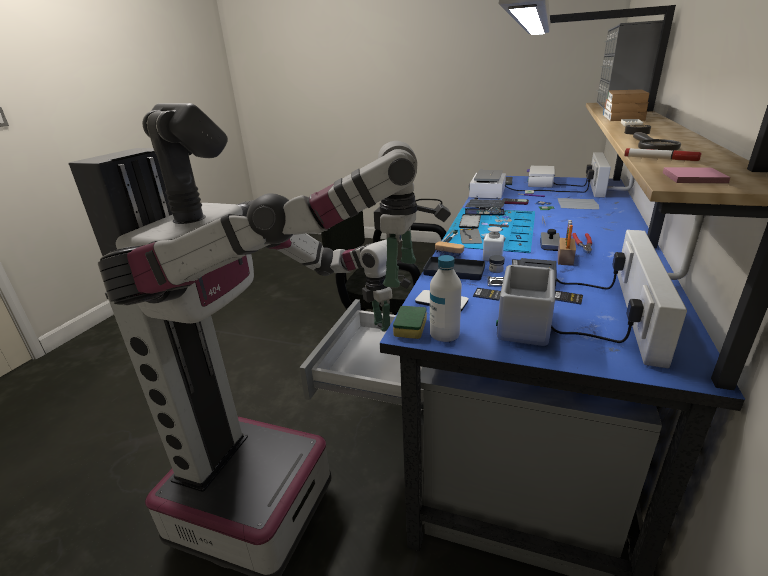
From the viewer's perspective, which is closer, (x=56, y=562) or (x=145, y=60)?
(x=56, y=562)

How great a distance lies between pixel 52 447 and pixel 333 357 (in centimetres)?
133.1

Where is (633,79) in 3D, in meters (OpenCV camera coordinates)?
(0.949, -0.793, 1.656)

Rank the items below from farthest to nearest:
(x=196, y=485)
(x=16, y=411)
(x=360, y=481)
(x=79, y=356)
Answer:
(x=79, y=356) → (x=16, y=411) → (x=360, y=481) → (x=196, y=485)

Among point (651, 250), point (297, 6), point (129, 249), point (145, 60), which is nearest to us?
point (129, 249)

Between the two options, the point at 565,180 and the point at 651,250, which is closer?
the point at 651,250

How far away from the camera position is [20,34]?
213.4cm

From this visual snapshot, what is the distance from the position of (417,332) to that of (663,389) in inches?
19.16

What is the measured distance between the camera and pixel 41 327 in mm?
2374

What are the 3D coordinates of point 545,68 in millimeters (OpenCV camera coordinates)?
(1050, -1427, 2831)

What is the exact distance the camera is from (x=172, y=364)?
1.113 m

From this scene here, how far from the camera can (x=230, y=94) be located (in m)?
3.586

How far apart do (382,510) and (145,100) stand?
285.7 cm

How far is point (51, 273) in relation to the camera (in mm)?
2393

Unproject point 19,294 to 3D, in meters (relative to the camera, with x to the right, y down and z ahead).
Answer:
(-1.886, 0.034, 2.254)

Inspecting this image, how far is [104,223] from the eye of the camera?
0.939 metres

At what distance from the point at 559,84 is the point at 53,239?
3175mm

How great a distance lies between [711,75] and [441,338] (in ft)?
3.252

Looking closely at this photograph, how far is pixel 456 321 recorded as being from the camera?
0.958 meters

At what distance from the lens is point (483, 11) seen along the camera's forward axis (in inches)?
110.39

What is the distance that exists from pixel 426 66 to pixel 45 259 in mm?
2643

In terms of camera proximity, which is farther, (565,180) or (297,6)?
(297,6)

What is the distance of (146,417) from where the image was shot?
190.7cm
